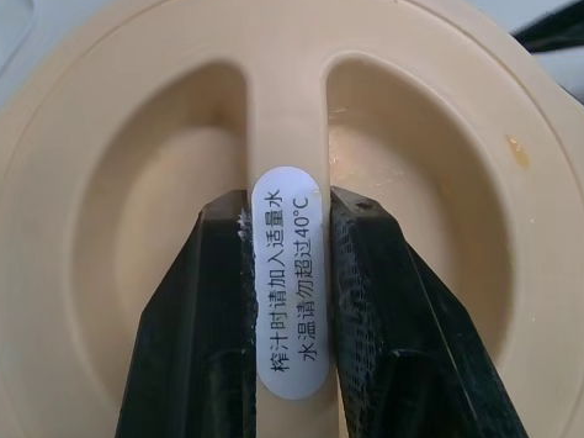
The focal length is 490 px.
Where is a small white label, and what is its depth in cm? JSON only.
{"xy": [285, 198], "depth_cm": 9.1}
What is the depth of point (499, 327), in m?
0.095
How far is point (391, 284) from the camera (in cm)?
6.8
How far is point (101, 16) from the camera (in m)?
0.116
